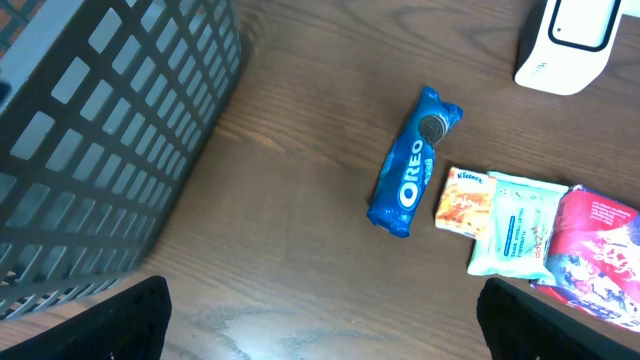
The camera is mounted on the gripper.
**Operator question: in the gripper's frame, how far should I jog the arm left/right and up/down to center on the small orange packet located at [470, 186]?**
right 16.9 cm and down 9.8 cm

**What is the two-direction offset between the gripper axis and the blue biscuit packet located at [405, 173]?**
right 9.7 cm and down 8.9 cm

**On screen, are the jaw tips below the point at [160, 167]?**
yes

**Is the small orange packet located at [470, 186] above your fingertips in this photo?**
yes

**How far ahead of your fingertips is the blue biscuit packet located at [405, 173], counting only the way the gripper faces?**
27.5 cm

